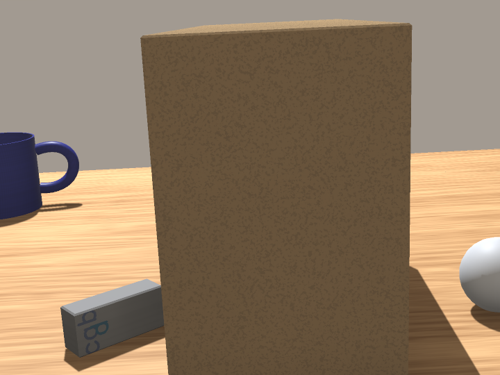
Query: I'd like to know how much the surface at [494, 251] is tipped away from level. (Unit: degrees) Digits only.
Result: 34
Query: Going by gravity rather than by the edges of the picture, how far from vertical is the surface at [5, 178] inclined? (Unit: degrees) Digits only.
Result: 0
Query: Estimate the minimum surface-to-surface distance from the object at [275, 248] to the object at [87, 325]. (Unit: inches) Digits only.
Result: 0.7
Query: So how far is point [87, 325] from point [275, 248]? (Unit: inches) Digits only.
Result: 5.1
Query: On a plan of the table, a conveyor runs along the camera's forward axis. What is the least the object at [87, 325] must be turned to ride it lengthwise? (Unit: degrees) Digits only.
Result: 50
